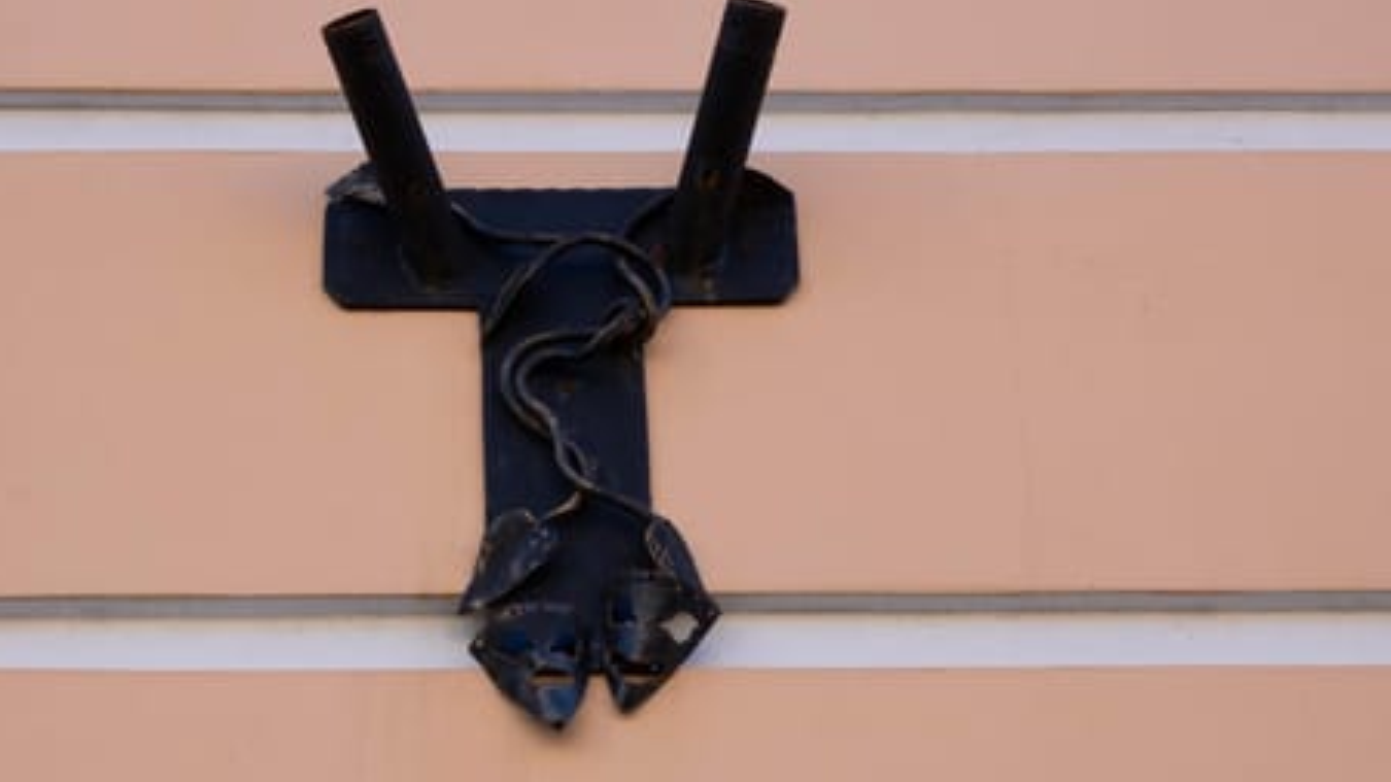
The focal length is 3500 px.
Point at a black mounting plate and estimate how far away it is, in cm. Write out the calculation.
Location: (564, 214)
Edges: (329, 251), (792, 233)
Apparent span = √((792 − 329)² + (251 − 233)²) = 463 px
Actual span ≈ 26.0 cm
Distance = focal length × actual span / apparent span = 3500 × 26.0 / 463 = 196.5 cm
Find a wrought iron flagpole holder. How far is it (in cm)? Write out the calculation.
Location: (564, 357)
Edges: (372, 10), (576, 709)
Apparent span = √((576 − 372)² + (709 − 10)²) = 728 px
Actual span ≈ 40.0 cm
Distance = focal length × actual span / apparent span = 3500 × 40.0 / 728 = 192.3 cm
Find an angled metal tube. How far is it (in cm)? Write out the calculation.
Location: (721, 134)
Edges: (684, 276), (758, 1)
Apparent span = √((758 − 684)² + (276 − 1)²) = 285 px
Actual span ≈ 15.5 cm
Distance = focal length × actual span / apparent span = 3500 × 15.5 / 285 = 190.4 cm
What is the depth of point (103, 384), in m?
1.938
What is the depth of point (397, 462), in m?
1.919
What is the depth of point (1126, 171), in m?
2.009
